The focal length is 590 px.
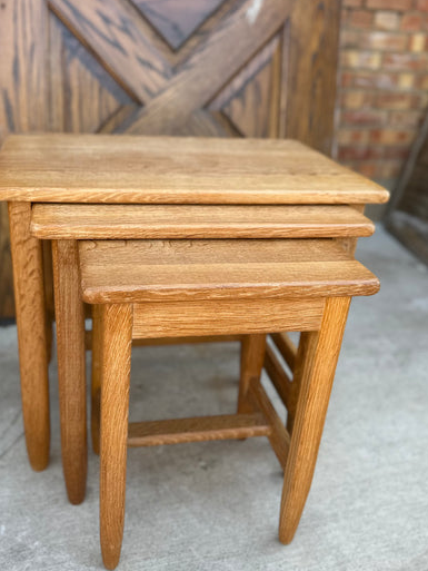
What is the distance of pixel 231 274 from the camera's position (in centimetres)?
105

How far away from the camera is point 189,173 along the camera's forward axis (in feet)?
4.39

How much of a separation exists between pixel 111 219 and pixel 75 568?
0.73 meters

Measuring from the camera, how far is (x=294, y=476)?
1.28 meters

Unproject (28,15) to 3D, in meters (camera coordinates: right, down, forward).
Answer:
(-0.59, -0.87, 1.83)

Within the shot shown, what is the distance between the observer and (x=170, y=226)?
1111mm

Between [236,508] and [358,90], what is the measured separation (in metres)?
2.58

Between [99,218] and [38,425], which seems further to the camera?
[38,425]

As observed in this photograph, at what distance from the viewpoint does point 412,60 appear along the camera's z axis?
3336mm

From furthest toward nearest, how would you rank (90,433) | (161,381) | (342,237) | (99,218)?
(161,381) → (90,433) → (342,237) → (99,218)

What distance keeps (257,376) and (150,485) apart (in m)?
0.41

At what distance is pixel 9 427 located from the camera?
1.65m

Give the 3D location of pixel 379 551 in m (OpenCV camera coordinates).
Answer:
(0.37, 0.59, 1.37)

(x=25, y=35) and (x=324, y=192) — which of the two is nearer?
(x=324, y=192)

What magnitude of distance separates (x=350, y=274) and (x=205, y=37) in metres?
1.30

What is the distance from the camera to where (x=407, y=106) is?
3443 millimetres

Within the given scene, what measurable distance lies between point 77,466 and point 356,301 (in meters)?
1.61

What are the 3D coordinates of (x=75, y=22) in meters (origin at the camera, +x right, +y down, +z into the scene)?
(-0.46, -0.86, 1.88)

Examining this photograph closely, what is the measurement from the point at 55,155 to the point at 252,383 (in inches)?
31.1

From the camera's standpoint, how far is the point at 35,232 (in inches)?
41.6

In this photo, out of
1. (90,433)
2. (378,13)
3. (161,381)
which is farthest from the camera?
(378,13)

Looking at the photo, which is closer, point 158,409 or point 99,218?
point 99,218

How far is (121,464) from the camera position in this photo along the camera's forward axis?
1.14 metres
